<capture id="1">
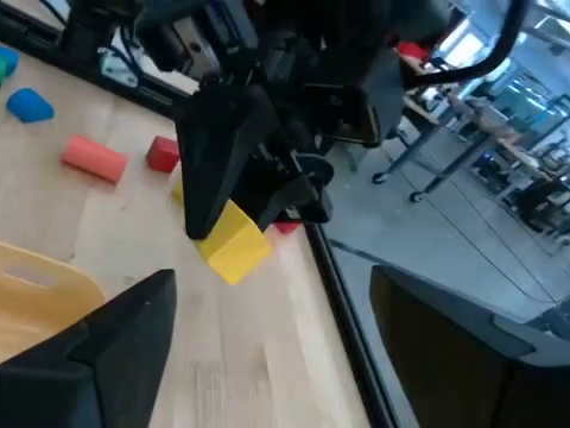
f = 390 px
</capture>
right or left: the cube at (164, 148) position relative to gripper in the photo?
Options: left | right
left
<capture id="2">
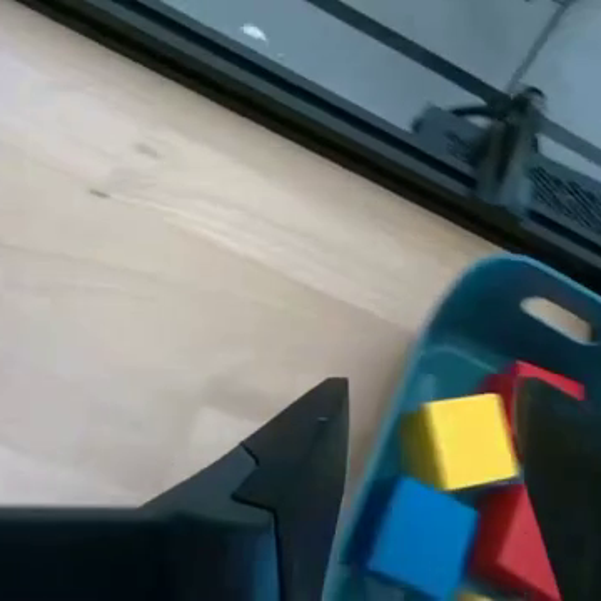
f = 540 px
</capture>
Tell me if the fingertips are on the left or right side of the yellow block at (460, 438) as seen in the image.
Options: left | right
left
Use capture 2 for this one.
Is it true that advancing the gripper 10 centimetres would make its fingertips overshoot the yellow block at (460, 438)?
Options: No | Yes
Yes
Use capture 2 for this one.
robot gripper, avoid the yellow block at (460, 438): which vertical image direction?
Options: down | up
up
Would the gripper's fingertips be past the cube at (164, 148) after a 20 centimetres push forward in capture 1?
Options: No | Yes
No
